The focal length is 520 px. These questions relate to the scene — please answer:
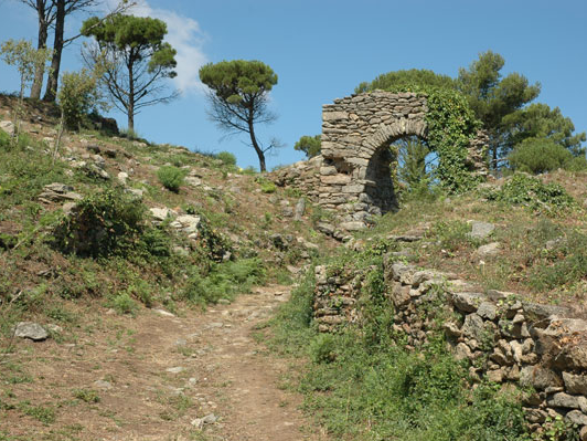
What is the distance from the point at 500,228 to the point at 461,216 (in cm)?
173

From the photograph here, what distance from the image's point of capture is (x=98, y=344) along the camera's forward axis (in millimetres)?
7119

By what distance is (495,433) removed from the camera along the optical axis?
3.98 meters

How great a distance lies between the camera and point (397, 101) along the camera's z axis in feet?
50.5

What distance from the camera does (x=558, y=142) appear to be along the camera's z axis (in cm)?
2671

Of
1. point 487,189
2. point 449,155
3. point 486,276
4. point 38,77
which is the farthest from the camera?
point 38,77

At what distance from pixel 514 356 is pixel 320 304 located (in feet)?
13.4

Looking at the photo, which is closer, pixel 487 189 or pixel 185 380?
pixel 185 380

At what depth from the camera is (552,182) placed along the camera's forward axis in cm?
1068

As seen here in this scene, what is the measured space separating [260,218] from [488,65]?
49.4ft

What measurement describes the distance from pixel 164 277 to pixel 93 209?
1879 mm

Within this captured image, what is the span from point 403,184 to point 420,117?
447cm

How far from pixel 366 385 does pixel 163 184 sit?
32.9ft

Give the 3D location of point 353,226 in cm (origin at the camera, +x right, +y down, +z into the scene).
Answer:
(182, 17, 1576)

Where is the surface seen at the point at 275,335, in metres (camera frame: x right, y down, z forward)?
(-0.29, 1.80, 8.18)

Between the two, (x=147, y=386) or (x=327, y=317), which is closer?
(x=147, y=386)

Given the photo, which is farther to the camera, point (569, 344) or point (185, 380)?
point (185, 380)

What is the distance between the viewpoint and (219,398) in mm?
6013

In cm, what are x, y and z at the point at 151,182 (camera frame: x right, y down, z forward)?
(-385, -102, 1417)

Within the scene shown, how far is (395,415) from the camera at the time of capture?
4.91 m

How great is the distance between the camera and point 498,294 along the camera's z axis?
469cm

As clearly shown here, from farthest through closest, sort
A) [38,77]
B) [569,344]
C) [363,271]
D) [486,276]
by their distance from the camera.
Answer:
1. [38,77]
2. [363,271]
3. [486,276]
4. [569,344]

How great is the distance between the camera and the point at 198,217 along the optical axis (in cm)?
1248
